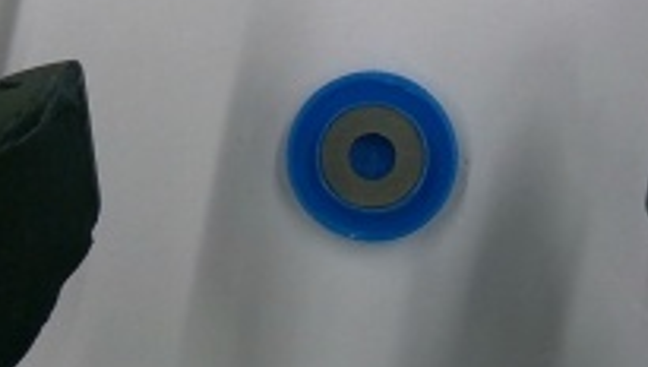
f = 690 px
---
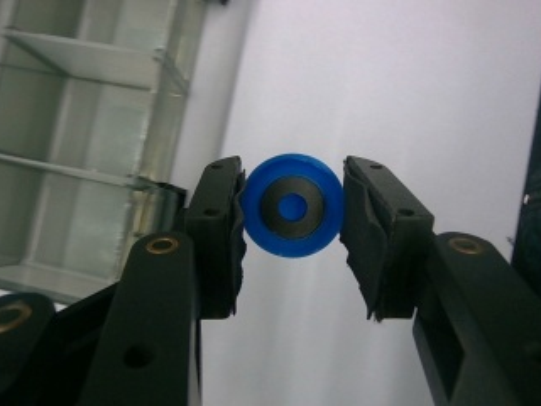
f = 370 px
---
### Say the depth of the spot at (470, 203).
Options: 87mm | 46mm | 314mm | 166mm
166mm

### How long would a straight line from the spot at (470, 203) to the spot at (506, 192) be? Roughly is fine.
17mm

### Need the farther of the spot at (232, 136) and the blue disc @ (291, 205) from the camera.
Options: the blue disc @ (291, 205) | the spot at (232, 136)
the spot at (232, 136)

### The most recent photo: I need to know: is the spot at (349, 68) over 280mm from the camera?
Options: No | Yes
No

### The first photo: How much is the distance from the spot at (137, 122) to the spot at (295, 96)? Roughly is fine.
30mm

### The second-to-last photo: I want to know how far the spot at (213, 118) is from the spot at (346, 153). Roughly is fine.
26mm

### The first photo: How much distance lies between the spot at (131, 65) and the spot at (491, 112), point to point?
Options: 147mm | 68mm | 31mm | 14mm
68mm

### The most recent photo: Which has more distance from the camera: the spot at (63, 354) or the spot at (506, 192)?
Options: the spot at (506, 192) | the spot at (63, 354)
the spot at (506, 192)

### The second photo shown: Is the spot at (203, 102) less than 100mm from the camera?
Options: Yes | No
No

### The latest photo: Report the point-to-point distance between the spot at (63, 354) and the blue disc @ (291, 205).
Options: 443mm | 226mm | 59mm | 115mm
59mm

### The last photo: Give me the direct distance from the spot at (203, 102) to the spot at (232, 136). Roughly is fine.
22mm

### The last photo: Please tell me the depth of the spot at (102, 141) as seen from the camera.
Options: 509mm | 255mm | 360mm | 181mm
181mm

